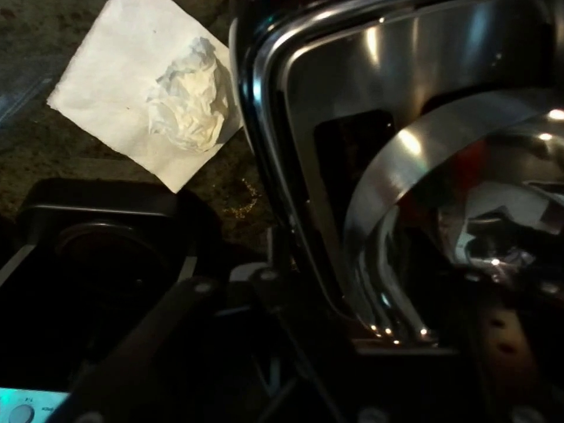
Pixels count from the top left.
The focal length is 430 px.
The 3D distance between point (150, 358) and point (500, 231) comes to 16 cm.
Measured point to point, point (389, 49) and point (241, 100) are 7 cm apart.
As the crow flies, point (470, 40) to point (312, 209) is 11 cm.
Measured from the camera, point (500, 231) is 19 cm away.
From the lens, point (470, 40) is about 17 cm away.
